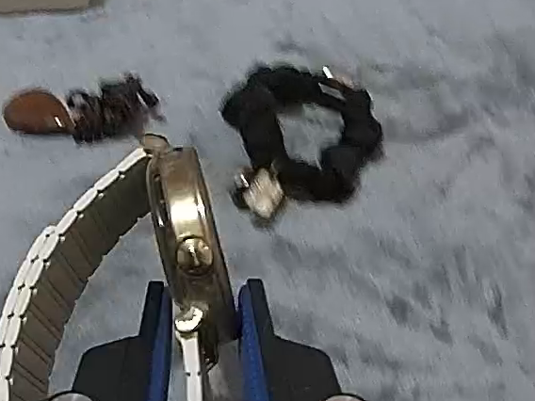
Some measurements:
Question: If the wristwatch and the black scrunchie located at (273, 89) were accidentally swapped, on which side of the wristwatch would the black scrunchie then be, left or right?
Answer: left

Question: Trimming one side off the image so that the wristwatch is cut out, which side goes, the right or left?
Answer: left

